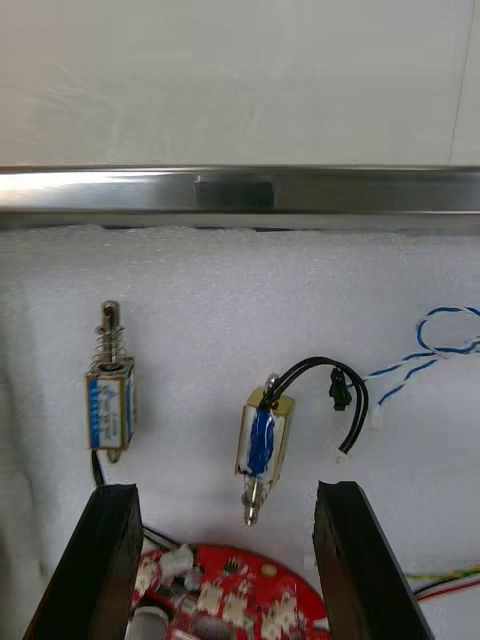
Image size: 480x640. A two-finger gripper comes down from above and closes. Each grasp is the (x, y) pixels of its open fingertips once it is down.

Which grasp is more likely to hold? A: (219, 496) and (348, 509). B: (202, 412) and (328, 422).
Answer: B

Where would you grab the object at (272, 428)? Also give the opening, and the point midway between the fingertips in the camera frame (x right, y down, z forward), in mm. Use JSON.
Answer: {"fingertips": [[207, 448], [308, 460]], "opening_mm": 40, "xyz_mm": [11, 56, 154]}

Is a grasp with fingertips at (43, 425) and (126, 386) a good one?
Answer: No

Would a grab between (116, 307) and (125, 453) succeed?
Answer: Yes

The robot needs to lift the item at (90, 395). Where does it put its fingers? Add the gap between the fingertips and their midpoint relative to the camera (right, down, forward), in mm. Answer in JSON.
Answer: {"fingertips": [[65, 370], [166, 370]], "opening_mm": 37, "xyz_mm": [-42, 22, 143]}

